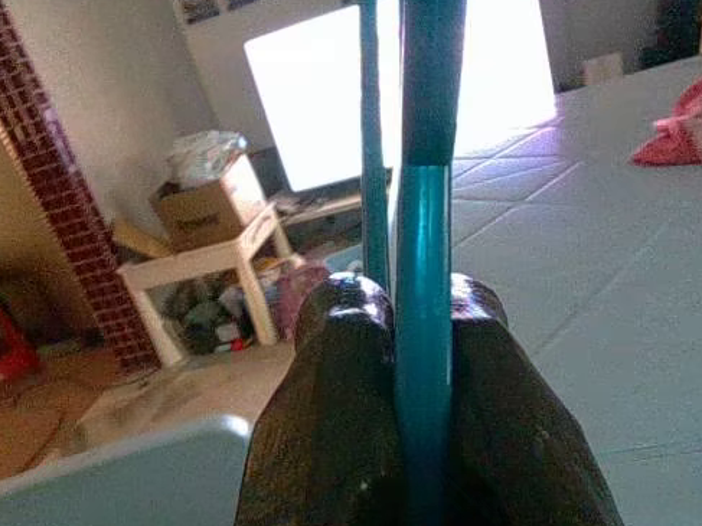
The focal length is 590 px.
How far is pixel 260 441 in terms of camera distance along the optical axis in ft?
0.208

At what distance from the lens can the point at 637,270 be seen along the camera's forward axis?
0.255 m

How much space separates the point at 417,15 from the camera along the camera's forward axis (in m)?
0.065

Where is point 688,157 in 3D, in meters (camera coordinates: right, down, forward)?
(0.222, -0.069, 0.379)

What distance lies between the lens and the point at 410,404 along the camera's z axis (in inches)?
2.53

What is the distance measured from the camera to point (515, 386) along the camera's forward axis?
0.208 ft

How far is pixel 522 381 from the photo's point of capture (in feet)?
0.211

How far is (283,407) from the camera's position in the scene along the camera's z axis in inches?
2.58

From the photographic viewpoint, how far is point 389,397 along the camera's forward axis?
6.6 cm

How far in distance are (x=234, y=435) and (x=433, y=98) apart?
41.3cm

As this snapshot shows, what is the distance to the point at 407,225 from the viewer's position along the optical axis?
0.069 metres

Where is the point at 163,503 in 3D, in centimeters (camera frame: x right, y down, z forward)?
(-14.0, 18.1, 44.0)

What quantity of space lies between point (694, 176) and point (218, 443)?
367 mm

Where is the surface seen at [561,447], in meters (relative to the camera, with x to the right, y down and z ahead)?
(0.021, 0.019, 0.058)
